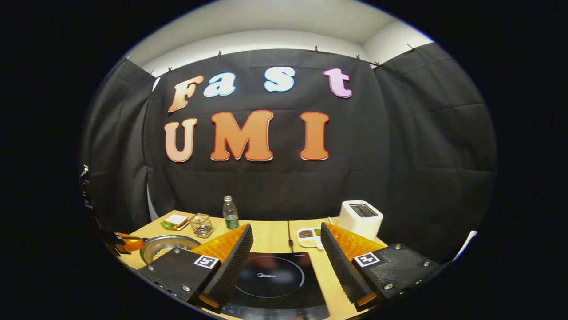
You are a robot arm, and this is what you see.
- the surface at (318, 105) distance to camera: 80.2 centimeters
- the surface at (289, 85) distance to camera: 78.9 centimeters
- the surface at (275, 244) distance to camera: 51.1 centimeters
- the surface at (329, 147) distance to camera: 81.9 centimeters
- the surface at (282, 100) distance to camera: 79.3 centimeters
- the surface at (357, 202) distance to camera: 54.5 centimeters
